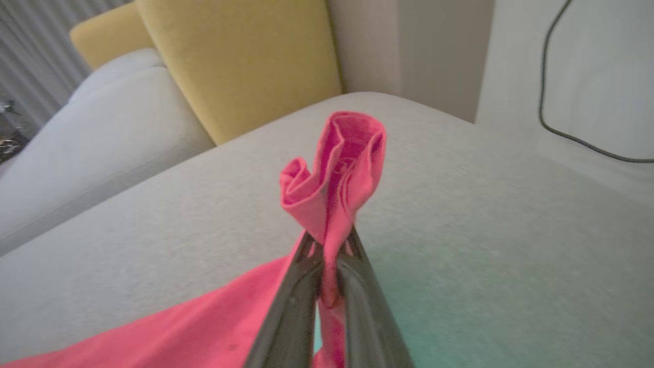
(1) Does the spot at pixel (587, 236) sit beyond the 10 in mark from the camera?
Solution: no
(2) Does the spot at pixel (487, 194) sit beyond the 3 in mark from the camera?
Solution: yes
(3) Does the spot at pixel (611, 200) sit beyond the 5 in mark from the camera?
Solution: yes
